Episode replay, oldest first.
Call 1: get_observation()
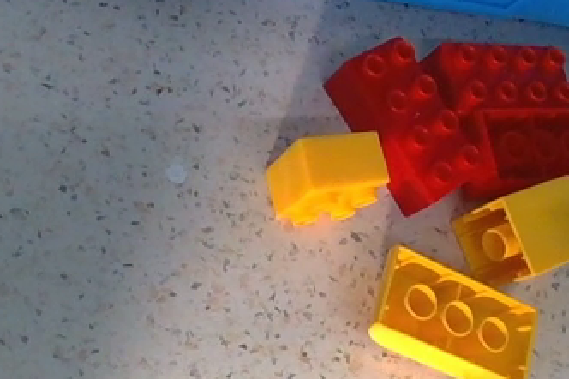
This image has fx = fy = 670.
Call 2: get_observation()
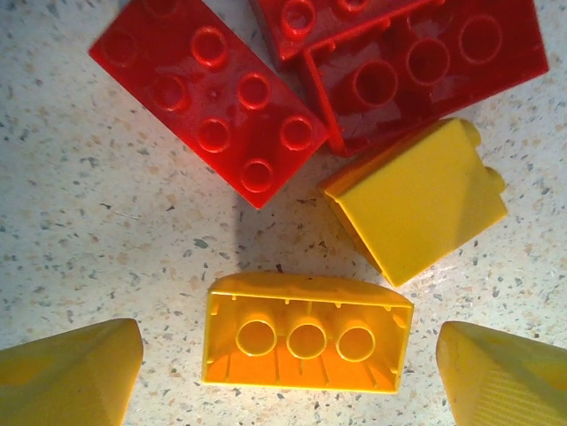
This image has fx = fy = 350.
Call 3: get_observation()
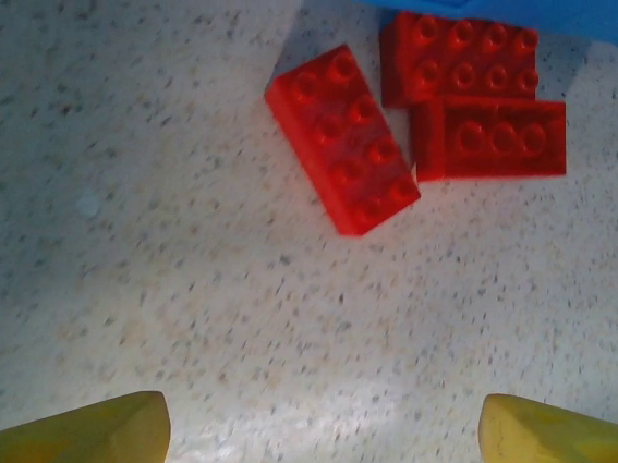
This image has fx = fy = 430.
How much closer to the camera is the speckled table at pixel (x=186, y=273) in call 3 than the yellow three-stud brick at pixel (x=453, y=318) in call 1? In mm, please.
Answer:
83 millimetres
